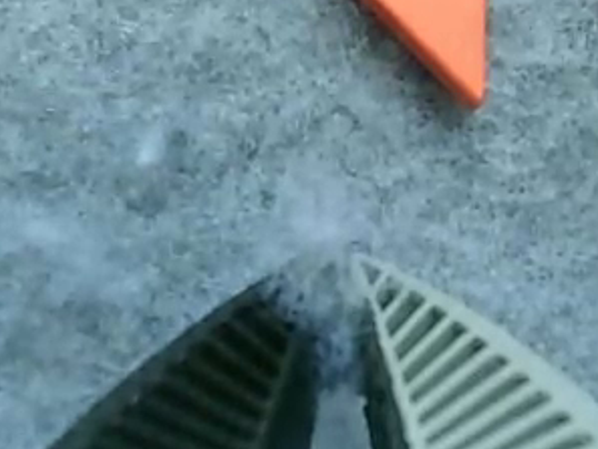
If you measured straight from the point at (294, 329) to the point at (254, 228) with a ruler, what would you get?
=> Roughly 0.022m
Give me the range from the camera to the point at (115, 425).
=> Roughly 0.099m
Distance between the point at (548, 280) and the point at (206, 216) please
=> Roughly 0.053m
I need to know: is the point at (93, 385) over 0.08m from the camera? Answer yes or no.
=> Yes
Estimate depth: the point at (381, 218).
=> Roughly 0.138m
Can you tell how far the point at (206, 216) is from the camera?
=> Roughly 0.140m
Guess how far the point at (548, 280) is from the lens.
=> Roughly 0.136m
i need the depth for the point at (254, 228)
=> Roughly 0.139m
